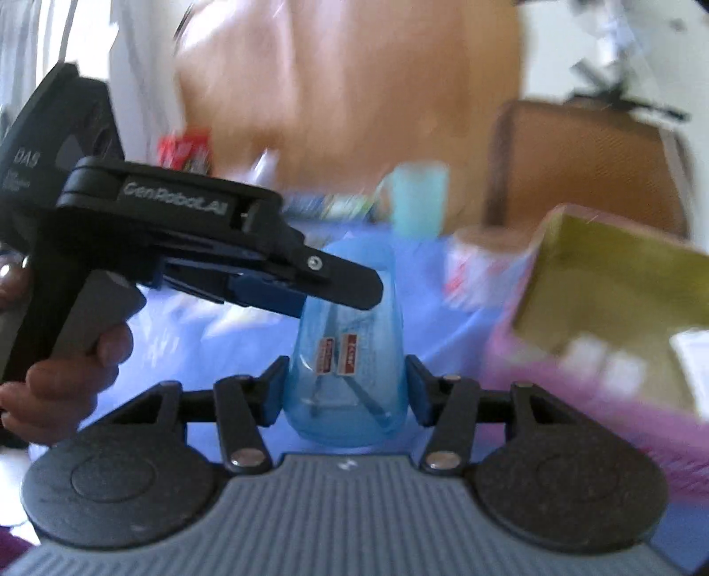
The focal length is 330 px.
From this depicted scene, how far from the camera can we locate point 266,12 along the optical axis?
1.610ft

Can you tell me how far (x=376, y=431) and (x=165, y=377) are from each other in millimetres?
219

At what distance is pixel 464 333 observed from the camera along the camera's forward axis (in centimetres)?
26.4

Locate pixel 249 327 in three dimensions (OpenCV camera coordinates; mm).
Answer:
(-90, 41, 302)

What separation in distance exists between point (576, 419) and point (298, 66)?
0.670 m

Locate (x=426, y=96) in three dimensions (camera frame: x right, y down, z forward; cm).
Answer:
(13.5, -30.8, 46.9)

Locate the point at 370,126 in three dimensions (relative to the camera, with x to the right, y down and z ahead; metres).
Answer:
(0.046, -0.280, 0.540)

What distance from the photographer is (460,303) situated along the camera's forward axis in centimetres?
31.2

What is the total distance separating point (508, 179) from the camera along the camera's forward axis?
449 mm

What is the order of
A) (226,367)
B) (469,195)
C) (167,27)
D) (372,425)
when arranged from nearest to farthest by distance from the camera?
(372,425)
(226,367)
(469,195)
(167,27)

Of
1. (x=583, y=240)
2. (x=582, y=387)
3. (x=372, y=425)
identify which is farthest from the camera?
(x=583, y=240)

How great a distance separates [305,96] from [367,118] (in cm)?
13.7

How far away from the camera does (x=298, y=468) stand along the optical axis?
0.179 ft

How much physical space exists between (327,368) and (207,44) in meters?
0.816

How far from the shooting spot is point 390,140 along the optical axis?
1.759 feet

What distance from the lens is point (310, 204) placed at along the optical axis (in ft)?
1.951

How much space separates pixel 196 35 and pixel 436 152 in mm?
646

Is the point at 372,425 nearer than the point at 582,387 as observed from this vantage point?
Yes

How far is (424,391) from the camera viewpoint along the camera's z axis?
0.305ft

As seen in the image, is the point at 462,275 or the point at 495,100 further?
the point at 495,100

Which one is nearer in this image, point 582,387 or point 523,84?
point 582,387

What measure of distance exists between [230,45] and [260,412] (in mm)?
771

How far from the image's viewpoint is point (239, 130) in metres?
0.663
